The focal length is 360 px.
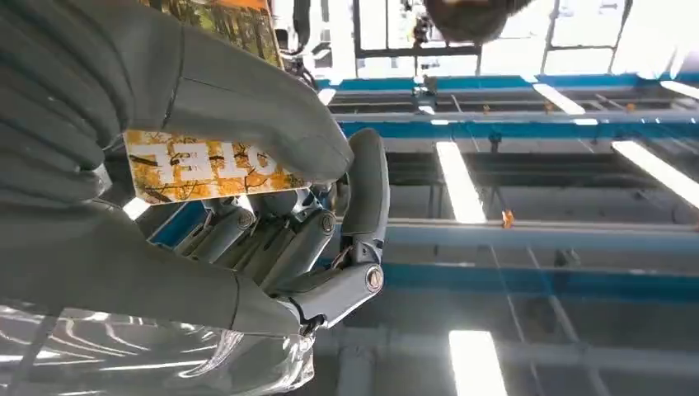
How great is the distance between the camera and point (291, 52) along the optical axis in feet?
5.65

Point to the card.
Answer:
[202,165]
